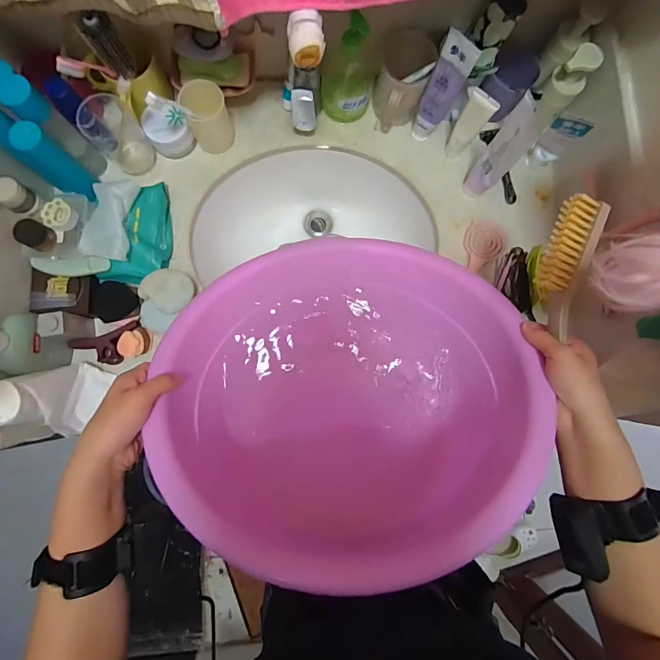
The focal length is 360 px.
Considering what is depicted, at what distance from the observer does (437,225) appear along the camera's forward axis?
25.27 inches

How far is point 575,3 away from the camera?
527 millimetres

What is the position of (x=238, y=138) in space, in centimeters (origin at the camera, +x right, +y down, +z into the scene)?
(-16.0, -33.6, 63.5)

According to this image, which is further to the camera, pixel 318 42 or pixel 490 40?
pixel 490 40

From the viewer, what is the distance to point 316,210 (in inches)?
31.11

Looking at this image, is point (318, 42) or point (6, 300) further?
point (6, 300)

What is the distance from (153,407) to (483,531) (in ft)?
1.019

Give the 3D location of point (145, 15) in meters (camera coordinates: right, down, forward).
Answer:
(-0.201, -0.343, 0.395)

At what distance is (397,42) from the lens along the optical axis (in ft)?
1.812

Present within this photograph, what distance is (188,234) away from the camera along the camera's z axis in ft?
2.016

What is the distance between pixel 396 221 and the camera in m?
0.775

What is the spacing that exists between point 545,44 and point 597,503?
25.95 inches

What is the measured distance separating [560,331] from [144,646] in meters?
1.629

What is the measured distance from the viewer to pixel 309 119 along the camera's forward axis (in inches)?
23.62

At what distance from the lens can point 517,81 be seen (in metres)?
0.610

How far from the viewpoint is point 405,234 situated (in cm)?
78.0

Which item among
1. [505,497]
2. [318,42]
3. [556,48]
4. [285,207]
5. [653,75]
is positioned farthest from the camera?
[285,207]

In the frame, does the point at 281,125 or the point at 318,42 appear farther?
the point at 281,125

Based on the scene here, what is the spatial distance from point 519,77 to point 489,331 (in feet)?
1.553

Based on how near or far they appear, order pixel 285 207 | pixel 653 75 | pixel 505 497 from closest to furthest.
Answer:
pixel 505 497 → pixel 653 75 → pixel 285 207

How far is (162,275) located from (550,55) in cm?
69.6

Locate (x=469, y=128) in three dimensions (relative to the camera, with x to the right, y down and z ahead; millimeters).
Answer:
(226, -325, 585)

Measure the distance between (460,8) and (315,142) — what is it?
0.926 ft
